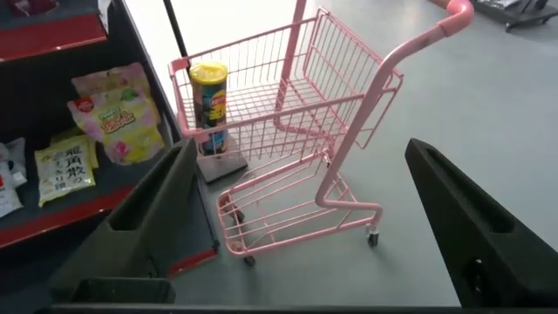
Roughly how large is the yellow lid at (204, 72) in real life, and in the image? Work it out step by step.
True span ≈ 6.8 cm
Edges: (189, 72), (227, 72)
Apparent span = 227 − 189 = 38 px
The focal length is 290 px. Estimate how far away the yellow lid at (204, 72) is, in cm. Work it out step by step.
Distance = focal length × true span ÷ apparent span = 290 × 6.8 ÷ 38 = 51.9 cm
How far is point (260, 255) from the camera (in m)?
1.143
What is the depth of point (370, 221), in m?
1.104
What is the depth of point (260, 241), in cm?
115.9
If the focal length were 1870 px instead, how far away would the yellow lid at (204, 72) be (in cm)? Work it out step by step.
Distance = focal length × true span ÷ apparent span = 1870 × 6.8 ÷ 38 = 334.6 cm
